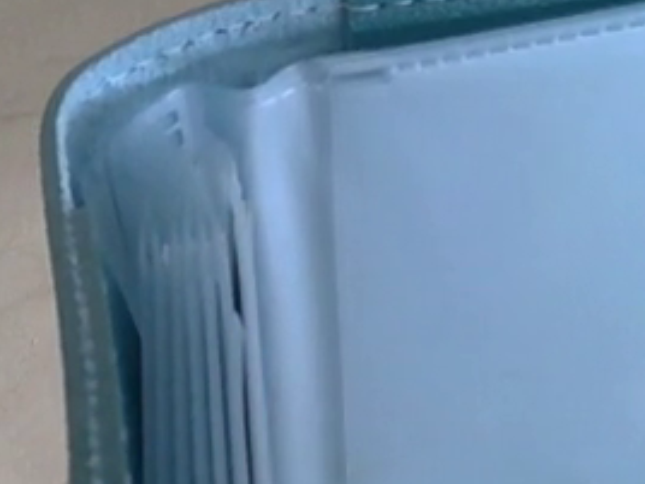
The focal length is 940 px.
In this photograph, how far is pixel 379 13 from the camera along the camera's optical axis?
8.6 cm

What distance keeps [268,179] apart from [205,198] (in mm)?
10

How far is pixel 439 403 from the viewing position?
119 millimetres

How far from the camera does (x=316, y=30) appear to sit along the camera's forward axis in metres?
0.09

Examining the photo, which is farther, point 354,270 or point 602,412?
point 602,412

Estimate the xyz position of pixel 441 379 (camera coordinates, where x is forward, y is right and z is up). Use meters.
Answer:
(0.116, 0.014, -0.017)

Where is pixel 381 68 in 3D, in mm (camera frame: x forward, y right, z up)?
(88, 5, 16)

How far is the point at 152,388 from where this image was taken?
0.229ft

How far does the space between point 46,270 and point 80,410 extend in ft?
0.57

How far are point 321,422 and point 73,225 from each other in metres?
0.05

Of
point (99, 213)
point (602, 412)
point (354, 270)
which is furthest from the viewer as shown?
point (602, 412)

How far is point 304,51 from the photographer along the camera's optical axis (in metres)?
0.09

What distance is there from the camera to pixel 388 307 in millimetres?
107

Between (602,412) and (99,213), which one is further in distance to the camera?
(602,412)

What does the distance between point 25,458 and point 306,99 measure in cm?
16.3

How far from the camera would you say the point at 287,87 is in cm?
8.6

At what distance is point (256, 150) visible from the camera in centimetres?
8.7

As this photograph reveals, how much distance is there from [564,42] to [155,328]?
4.5cm

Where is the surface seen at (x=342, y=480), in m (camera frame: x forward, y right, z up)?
(0.125, 0.002, -0.031)

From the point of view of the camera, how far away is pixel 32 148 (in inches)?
9.18

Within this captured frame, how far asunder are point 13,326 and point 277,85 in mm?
157

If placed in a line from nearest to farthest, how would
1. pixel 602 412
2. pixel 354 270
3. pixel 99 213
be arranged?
pixel 99 213, pixel 354 270, pixel 602 412
